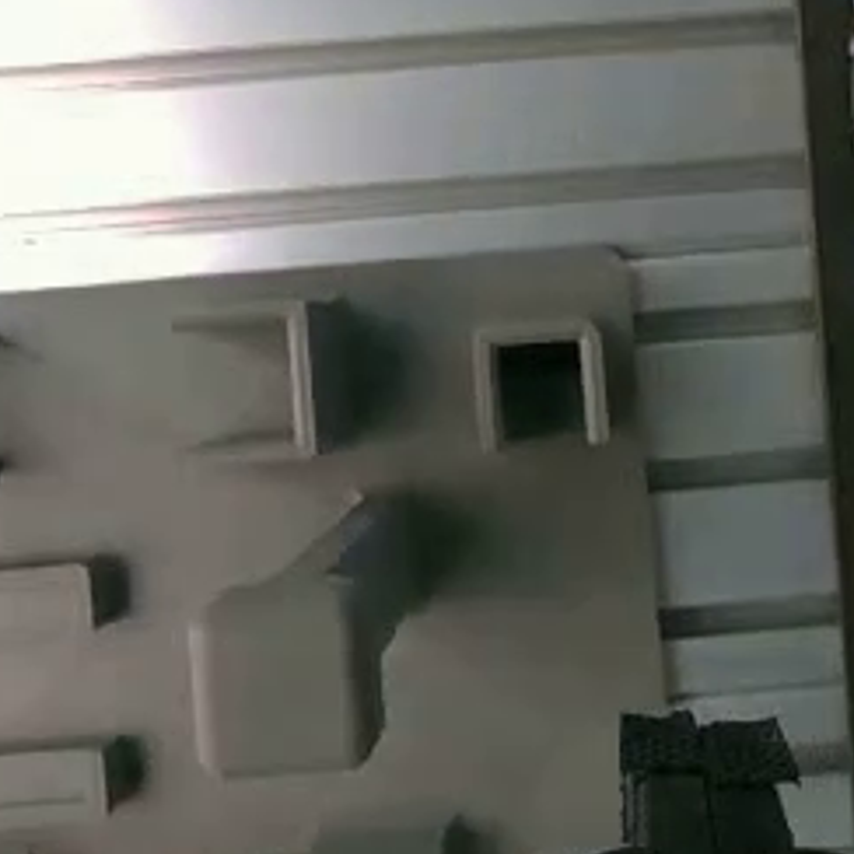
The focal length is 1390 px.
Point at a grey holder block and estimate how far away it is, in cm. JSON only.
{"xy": [288, 649], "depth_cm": 22.7}
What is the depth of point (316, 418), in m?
0.33
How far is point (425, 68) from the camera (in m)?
0.38
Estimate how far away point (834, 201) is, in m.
0.36
